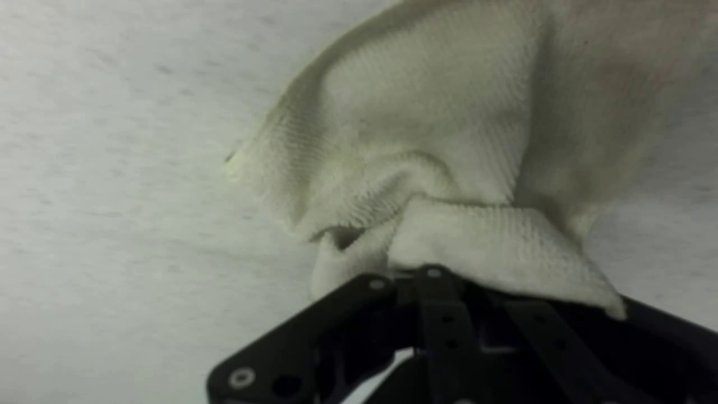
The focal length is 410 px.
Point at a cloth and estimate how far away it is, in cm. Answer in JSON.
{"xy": [450, 145], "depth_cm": 14.6}
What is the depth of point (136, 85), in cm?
14.3
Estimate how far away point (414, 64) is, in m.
0.14
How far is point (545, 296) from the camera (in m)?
0.12
